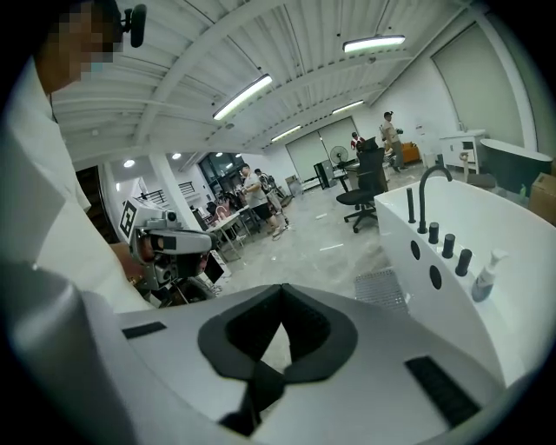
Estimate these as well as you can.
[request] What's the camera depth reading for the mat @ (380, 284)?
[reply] 2.8 feet
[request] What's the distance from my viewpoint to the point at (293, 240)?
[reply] 7.4 feet
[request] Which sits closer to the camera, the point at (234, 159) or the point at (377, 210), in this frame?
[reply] the point at (377, 210)
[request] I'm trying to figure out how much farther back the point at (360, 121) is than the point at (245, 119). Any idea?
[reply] 4.4 feet
